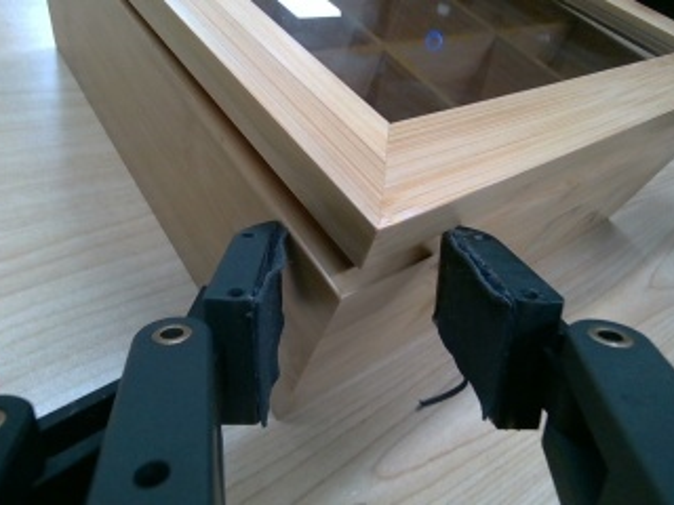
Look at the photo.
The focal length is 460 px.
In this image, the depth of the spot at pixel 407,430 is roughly 15.9 centimeters.
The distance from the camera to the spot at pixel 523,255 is 19.5 centimeters.
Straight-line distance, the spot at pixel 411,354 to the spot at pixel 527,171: 9.6 centimeters.
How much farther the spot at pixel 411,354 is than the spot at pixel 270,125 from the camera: 8.7 centimeters.
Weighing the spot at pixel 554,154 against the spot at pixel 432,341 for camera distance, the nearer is the spot at pixel 554,154.
